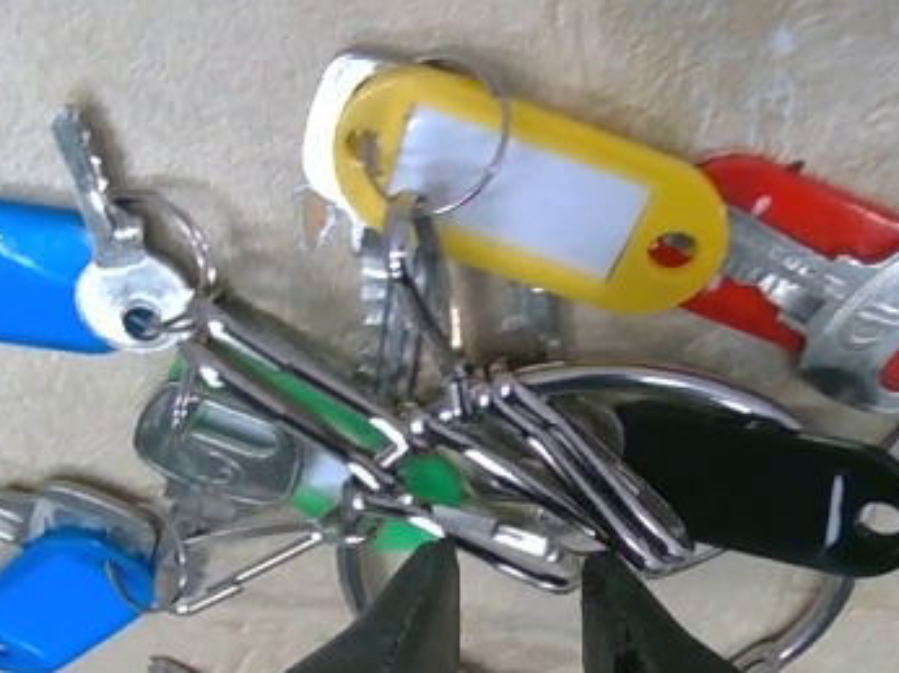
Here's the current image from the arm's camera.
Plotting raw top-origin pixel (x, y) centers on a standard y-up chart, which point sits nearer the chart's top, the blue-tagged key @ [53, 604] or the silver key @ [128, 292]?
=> the blue-tagged key
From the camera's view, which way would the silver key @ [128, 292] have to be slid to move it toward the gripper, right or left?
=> right
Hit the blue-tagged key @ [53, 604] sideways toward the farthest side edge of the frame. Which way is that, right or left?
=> right
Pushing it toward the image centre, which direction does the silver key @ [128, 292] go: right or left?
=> right
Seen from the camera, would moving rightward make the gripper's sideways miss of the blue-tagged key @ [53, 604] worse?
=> yes
